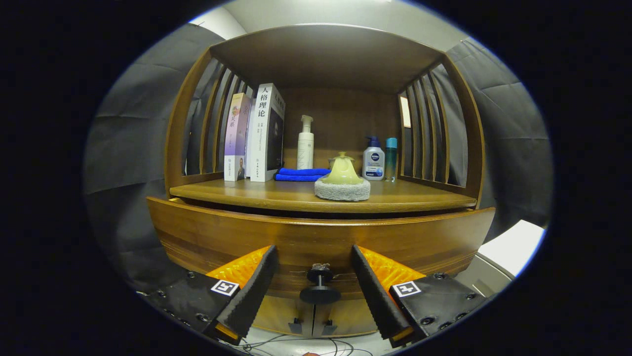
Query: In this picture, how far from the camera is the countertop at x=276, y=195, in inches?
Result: Depth: 8.3 inches.
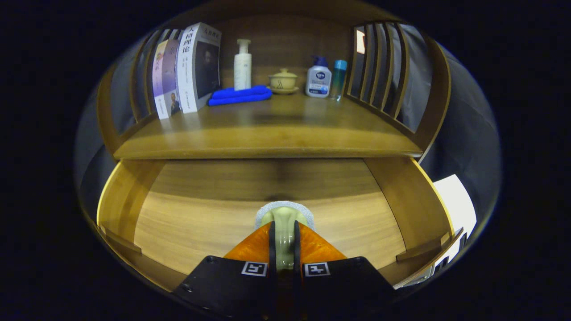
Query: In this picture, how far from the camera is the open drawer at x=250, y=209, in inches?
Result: Depth: 8.0 inches.
